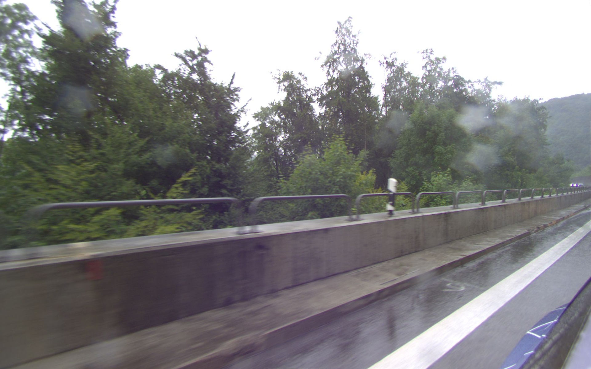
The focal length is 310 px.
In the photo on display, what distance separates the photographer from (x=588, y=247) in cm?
632

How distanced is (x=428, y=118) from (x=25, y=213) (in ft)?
81.6

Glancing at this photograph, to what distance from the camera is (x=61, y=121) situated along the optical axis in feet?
42.4

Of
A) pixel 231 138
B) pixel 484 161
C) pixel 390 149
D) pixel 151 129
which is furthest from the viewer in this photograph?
pixel 390 149

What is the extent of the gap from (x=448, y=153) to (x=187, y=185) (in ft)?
61.0

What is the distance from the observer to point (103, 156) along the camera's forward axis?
36.5 ft

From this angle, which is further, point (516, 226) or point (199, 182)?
point (199, 182)

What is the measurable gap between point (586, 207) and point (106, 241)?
2401cm

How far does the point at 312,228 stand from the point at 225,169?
5.86 metres

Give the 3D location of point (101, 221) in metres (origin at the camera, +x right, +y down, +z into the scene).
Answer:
(-6.40, 1.31, 10.28)

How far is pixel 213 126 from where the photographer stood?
52.2 feet

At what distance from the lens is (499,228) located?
886cm

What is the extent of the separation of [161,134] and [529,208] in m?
16.4

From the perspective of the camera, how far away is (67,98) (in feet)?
45.9

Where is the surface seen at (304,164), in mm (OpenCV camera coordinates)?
(568, -712, 13740)

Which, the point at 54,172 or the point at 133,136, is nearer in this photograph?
the point at 54,172

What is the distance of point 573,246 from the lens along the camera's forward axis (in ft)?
23.1

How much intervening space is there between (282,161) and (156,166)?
17566 mm

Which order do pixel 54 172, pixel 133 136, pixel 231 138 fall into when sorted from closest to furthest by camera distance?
pixel 54 172 → pixel 133 136 → pixel 231 138

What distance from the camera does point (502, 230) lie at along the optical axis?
8.53 metres

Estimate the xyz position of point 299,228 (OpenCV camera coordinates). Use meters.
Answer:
(0.40, 2.23, 14.78)

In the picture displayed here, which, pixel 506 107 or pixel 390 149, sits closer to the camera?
pixel 390 149

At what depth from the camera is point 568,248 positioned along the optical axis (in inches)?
268
